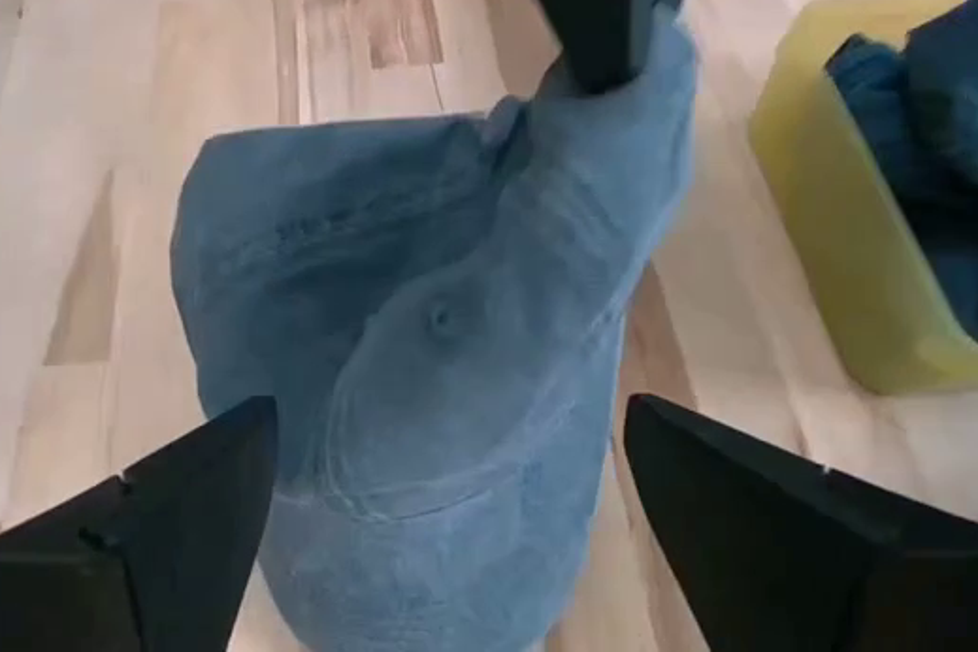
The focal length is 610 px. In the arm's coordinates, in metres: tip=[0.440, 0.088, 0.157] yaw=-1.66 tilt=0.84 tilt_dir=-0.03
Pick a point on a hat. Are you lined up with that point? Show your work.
Hat: pixel (432, 368)
Going straight down, the gripper lands at: (463, 449)
Gap right in the picture ≈ -0.006 m
Gap up in the picture ≈ 0.014 m
Picture right, in the arm's axes = (cos(yaw), sin(yaw)) = (cos(-1.66), sin(-1.66)) = (-0.089, -0.996)
Picture up, in the arm's axes = (-sin(yaw), cos(yaw)) = (0.996, -0.089)
Move = gap right × picture right + gap up × picture up = -0.006 × (-0.089, -0.996) + 0.014 × (0.996, -0.089) = (0.014, 0.005) m
Target = tip + move = (0.440, 0.088) + (0.014, 0.005) = (0.454, 0.093) m
Distance to move = √(0.014² + 0.005²) = 0.015 m
Lined up (within 0.02 m)? 0.015 < 0.02, so yes
